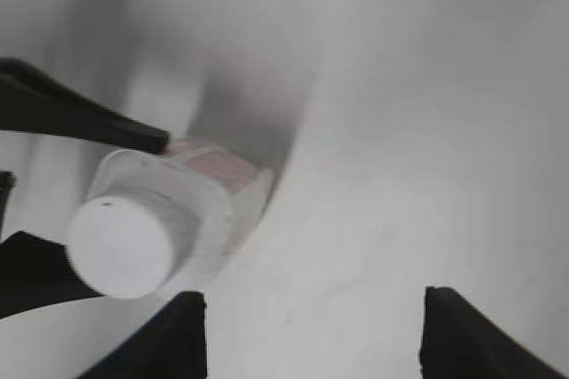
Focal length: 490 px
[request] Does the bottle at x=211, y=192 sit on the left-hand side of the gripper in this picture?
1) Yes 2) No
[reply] 1
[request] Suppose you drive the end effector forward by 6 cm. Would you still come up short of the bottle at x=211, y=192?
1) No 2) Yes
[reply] 2
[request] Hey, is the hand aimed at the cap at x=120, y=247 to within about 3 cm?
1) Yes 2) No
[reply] 2
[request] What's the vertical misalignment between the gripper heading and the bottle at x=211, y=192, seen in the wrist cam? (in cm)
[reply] 0.4 cm up.
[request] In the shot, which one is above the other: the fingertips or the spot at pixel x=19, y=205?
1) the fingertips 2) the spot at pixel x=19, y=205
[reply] 2
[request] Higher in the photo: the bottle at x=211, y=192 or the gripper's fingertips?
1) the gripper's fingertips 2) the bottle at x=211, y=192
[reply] 2
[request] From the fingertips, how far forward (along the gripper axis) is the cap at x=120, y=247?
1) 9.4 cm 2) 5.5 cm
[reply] 2
